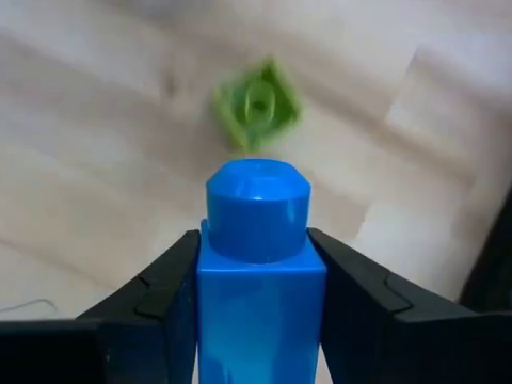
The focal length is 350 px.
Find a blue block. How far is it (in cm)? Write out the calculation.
Position in the image: (255, 271)
Edge pixels: (197, 271), (325, 271)
Size in the image = 325 − 197 = 128 px
Physical size ≈ 3.0 cm
Distance from the camera = focal length × physical size / size in the image = 350 × 3.0 / 128 = 8.2 cm
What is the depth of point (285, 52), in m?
0.175
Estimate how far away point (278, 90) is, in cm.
15.4
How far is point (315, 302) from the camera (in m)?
0.083
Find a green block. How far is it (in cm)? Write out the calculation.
Position in the image: (257, 102)
Edge pixels: (238, 77), (275, 135)
Size in the image = √((275 − 238)² + (135 − 77)²) = 69 px
Physical size ≈ 3.0 cm
Distance from the camera = focal length × physical size / size in the image = 350 × 3.0 / 69 = 15.2 cm
